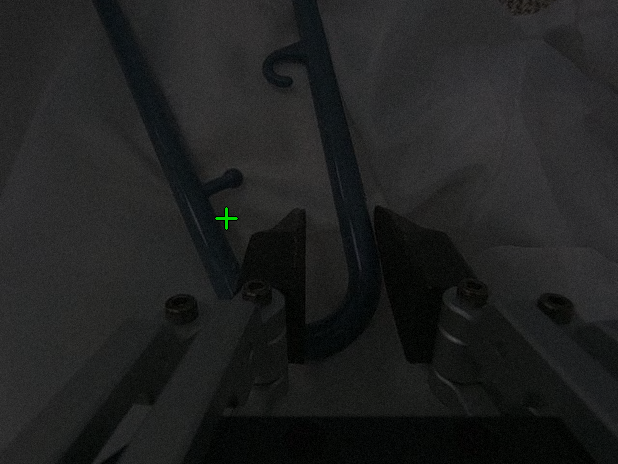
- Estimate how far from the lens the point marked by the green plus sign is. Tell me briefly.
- Looks like 0.162m.
